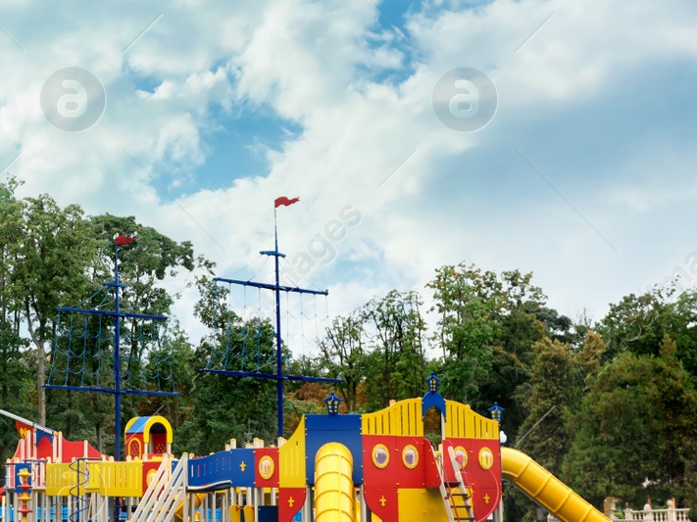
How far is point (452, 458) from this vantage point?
25.4 meters

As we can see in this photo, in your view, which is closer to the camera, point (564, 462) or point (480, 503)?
point (480, 503)

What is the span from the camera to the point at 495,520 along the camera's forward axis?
2769 centimetres

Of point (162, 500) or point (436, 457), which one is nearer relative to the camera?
point (436, 457)

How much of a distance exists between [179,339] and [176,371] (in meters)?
3.28

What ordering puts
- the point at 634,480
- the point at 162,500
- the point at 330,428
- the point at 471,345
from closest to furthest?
the point at 330,428 → the point at 162,500 → the point at 634,480 → the point at 471,345

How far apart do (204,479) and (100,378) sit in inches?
579

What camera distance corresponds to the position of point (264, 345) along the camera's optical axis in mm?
45607

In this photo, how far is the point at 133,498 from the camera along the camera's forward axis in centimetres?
3247

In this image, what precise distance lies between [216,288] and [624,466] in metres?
24.8

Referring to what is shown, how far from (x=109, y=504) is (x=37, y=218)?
26.1 meters

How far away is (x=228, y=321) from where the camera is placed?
154ft

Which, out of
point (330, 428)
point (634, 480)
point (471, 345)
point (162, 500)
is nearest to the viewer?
point (330, 428)

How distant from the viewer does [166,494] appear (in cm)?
2998

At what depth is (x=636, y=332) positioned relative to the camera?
5924 centimetres

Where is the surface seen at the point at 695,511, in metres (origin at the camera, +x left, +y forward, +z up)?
(-13.76, 43.74, -10.03)

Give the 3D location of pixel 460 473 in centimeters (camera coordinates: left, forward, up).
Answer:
(-260, 2536, -500)

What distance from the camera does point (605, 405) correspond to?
42.3m

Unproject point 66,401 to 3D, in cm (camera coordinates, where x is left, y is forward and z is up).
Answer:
(1516, 5663, -753)

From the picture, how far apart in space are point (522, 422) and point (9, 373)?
27.2m

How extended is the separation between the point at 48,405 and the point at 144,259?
34.3 feet

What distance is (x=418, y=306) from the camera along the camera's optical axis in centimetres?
5933
